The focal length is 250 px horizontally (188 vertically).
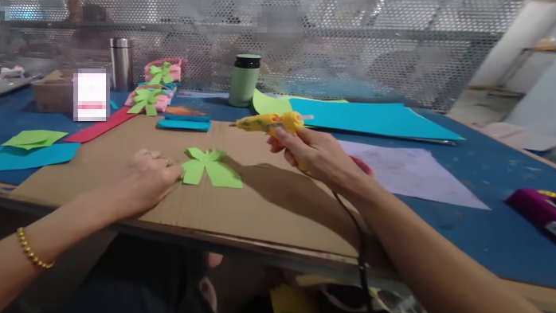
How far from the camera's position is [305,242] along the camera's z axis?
347mm

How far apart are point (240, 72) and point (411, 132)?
40.5 centimetres

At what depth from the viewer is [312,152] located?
0.345 metres

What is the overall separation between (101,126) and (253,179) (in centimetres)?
35.5

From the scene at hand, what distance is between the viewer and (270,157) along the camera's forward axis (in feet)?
1.570

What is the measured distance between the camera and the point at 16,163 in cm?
29.9

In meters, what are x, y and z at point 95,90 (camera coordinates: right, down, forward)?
(-0.399, -0.185, 0.453)

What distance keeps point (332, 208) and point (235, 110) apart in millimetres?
395

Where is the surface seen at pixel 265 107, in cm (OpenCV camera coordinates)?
(-2.5, -16.8, 68.2)

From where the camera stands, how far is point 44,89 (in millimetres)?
409

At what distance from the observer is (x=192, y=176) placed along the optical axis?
15.21 inches

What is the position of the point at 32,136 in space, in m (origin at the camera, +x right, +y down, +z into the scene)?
(-0.459, -0.029, 0.362)

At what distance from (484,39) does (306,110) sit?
1.525 feet

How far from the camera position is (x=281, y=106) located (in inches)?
28.31

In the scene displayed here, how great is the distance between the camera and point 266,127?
1.240 ft

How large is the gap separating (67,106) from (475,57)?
1047 mm

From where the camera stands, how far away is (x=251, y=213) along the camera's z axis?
0.355m

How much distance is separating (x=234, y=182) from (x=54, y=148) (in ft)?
1.079
